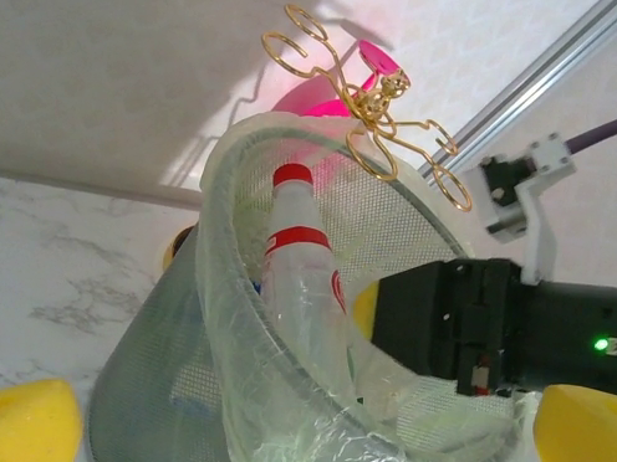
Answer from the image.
Relative to the bin at pixel (154, 383), the gripper is on the right.
In this photo, the way the white bottle at pixel (297, 271) must go, left or right, to reach the bin at pixel (154, 383) is left.
